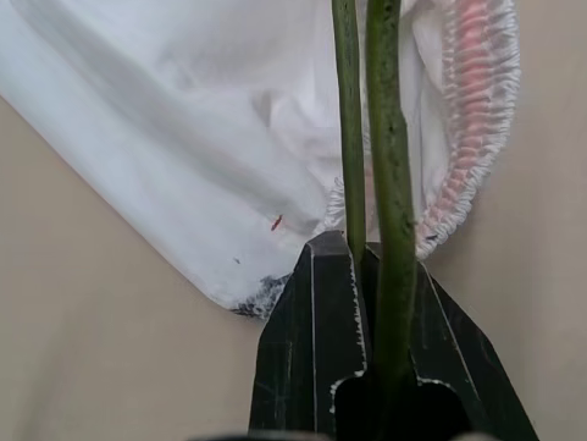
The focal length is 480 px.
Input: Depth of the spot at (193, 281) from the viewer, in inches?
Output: approximately 6.1 inches
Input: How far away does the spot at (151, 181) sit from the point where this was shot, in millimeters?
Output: approximately 160 millimeters
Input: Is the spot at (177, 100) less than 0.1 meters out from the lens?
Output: no
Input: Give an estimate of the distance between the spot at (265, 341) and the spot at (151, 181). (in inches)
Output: approximately 4.2 inches
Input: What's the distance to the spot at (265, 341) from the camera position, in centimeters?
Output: approximately 6.6 centimeters
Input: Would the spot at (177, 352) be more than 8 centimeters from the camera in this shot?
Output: yes
